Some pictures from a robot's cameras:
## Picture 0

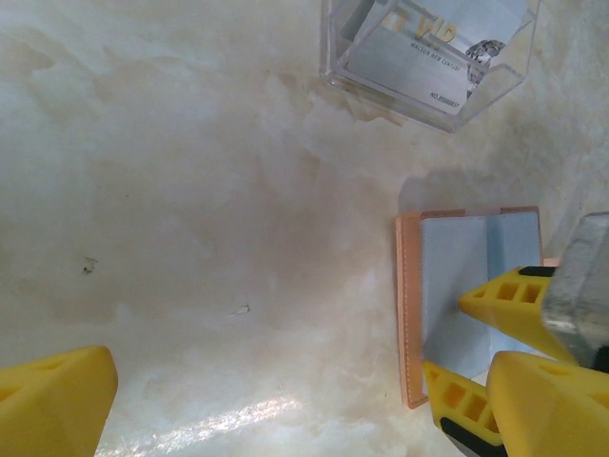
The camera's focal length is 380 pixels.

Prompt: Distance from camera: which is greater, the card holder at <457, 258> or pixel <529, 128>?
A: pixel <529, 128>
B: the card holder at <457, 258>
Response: A: pixel <529, 128>

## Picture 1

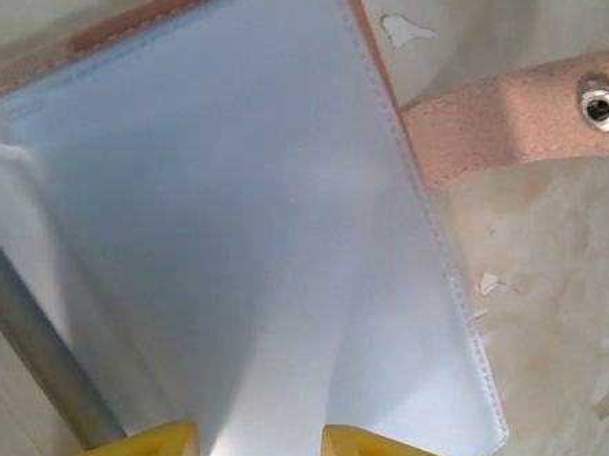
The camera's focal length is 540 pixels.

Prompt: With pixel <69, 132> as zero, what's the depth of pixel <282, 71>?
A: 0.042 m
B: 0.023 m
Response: B: 0.023 m

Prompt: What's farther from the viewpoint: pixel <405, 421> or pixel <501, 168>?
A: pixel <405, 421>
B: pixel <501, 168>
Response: B: pixel <501, 168>

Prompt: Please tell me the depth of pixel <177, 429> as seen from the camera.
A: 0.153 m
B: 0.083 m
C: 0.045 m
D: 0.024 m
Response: B: 0.083 m

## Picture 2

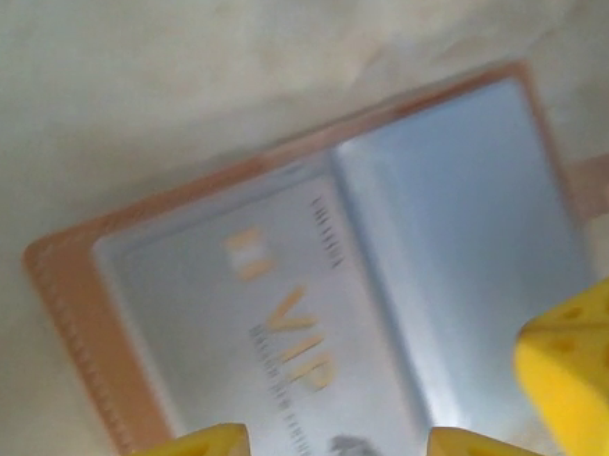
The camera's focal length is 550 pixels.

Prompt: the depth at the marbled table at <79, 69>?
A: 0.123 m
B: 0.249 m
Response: A: 0.123 m

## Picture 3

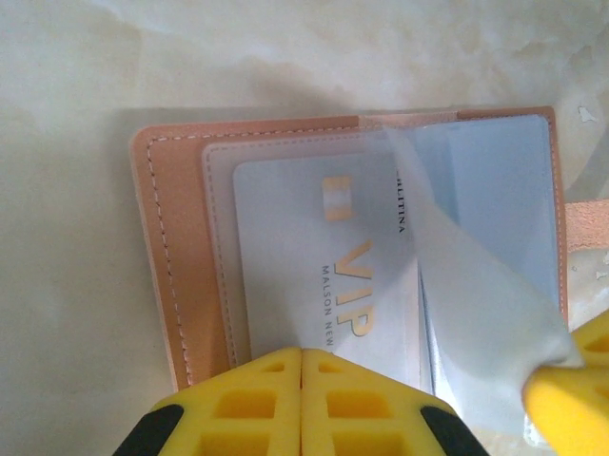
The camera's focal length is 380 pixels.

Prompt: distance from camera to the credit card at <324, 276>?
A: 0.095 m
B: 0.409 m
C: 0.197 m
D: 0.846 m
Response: A: 0.095 m

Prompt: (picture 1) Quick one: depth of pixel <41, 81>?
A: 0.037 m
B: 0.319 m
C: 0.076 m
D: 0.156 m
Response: C: 0.076 m

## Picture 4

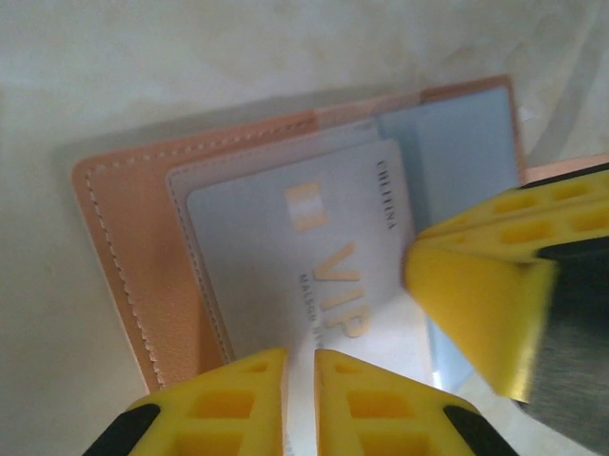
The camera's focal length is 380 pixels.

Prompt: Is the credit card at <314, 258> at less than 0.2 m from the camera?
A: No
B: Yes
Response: B: Yes

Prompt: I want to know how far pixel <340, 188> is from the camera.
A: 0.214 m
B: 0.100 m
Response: B: 0.100 m

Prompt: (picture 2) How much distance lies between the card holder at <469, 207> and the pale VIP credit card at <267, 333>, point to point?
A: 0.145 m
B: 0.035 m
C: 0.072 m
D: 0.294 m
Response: C: 0.072 m

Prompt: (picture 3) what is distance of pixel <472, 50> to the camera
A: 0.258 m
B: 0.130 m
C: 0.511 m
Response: B: 0.130 m

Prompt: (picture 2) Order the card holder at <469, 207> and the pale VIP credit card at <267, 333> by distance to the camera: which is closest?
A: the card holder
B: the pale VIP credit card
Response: B: the pale VIP credit card

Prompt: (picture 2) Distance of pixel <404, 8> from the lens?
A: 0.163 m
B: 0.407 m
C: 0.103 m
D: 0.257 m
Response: A: 0.163 m

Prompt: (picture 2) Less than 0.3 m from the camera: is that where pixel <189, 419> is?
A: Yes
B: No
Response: A: Yes

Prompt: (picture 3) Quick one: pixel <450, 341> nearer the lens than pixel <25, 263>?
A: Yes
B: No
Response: B: No

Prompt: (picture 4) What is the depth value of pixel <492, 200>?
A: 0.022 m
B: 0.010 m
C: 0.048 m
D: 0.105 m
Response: D: 0.105 m

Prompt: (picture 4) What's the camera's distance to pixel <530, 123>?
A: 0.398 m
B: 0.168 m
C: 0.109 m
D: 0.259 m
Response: B: 0.168 m

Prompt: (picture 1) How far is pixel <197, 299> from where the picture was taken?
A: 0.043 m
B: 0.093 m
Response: B: 0.093 m

